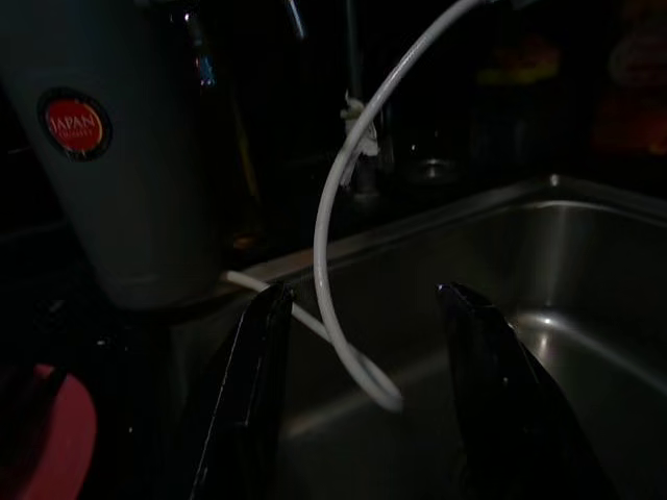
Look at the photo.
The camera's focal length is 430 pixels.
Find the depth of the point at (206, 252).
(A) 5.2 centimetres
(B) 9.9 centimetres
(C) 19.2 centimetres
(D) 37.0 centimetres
D
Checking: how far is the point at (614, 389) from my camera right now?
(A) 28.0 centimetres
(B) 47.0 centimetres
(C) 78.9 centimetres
B
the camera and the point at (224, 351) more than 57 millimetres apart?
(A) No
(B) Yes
B
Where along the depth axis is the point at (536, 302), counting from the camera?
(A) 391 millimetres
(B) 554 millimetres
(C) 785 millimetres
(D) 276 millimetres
B
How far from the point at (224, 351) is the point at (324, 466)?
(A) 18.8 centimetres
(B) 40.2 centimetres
B
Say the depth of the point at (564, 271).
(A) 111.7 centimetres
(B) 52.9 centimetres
B
